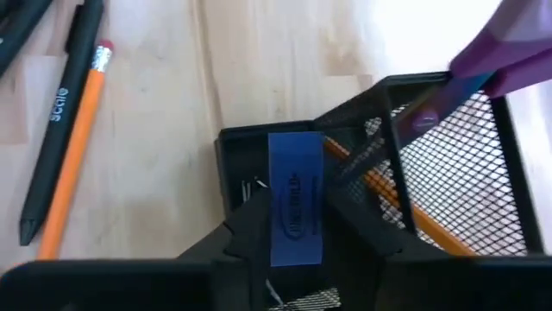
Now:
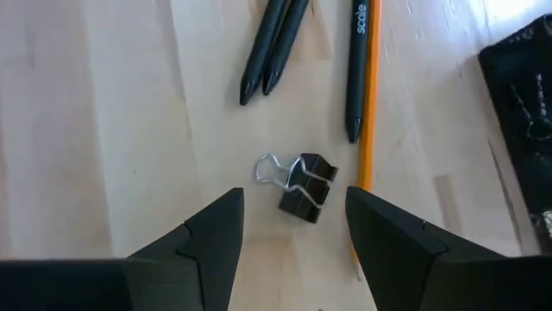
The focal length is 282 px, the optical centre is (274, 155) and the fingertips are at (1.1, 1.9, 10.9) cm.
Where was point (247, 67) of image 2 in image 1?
out of view
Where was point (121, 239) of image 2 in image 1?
out of view
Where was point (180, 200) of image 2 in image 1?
out of view
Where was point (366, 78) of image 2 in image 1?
[57, 175]
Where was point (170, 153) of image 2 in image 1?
out of view
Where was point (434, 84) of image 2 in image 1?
[157, 174]
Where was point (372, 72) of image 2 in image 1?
[64, 167]
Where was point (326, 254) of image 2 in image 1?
out of view
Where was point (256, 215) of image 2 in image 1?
out of view
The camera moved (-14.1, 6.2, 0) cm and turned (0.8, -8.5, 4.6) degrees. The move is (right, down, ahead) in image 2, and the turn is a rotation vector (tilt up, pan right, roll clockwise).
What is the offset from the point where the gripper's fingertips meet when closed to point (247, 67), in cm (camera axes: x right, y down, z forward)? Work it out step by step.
Same point in image 1: out of view, so can't triangulate
Depth by eye ≈ 15.1 cm
Right of the camera = (x - centre x) · depth / focal length = (247 - 274) · 15.1 / 282 = -1.4 cm
Down from the camera = (y - centre y) · depth / focal length = (67 - 155) · 15.1 / 282 = -4.7 cm
From the fingertips = (right, down, depth) - fingertips = (-1.4, -4.7, 15.1) - (1.1, 1.9, 10.9) = (-2.5, -6.6, 4.2) cm
Between the fingers? no
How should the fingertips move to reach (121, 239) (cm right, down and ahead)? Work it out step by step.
Same point in image 1: out of view, so can't triangulate
Depth by eye ≈ 13.8 cm
Right of the camera = (x - centre x) · depth / focal length = (121 - 274) · 13.8 / 282 = -7.5 cm
Down from the camera = (y - centre y) · depth / focal length = (239 - 155) · 13.8 / 282 = 4.1 cm
From the fingertips = (right, down, depth) - fingertips = (-7.5, 4.1, 13.8) - (1.1, 1.9, 10.9) = (-8.6, 2.2, 2.9) cm
Between the fingers? no
